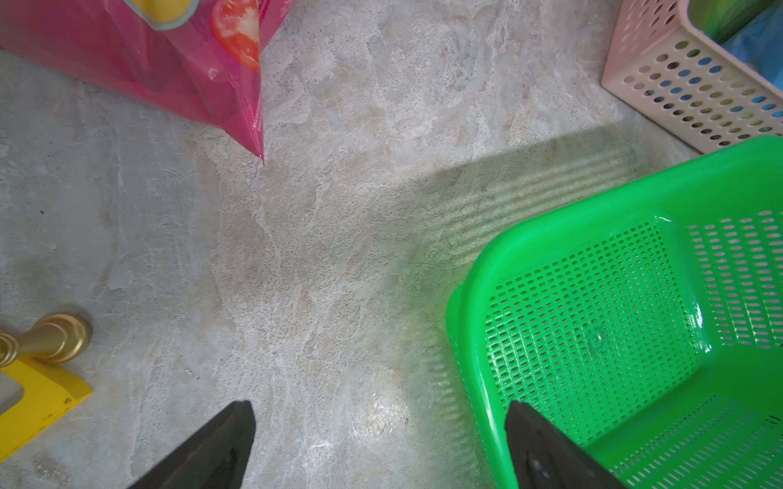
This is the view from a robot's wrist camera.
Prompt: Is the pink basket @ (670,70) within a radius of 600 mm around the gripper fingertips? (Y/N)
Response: Y

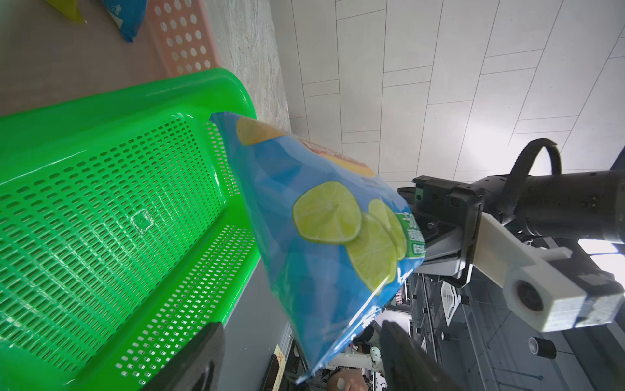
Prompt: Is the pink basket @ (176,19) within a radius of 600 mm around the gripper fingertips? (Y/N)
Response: Y

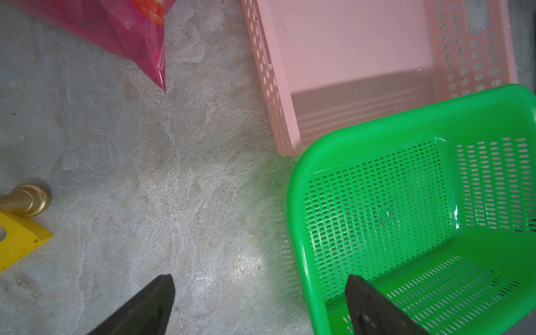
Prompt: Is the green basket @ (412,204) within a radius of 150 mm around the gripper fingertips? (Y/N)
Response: N

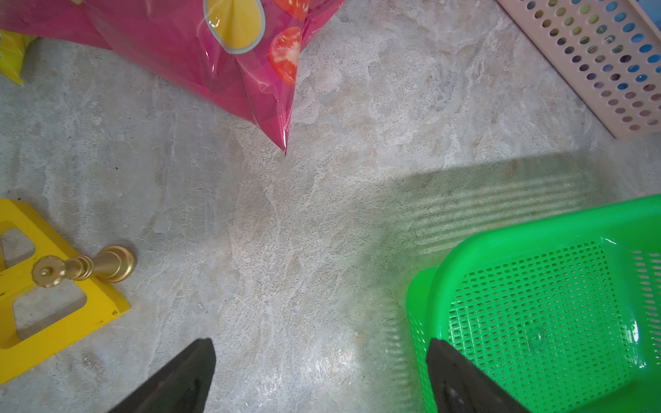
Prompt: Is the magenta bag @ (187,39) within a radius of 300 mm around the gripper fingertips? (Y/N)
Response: Y

